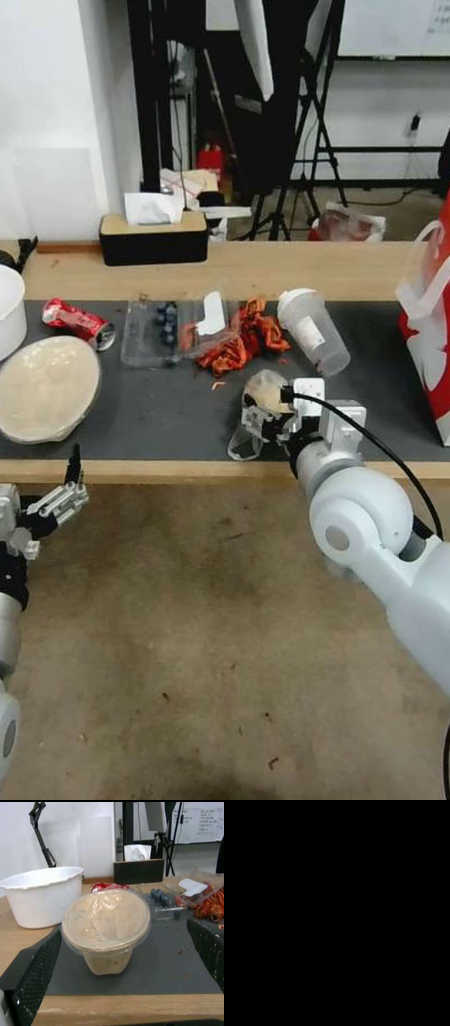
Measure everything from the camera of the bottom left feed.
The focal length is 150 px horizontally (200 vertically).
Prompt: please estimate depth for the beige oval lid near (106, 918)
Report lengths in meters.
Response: 0.320

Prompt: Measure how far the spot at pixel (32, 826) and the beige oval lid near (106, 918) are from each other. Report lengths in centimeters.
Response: 65.3

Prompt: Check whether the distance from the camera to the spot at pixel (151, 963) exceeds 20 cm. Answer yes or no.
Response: Yes

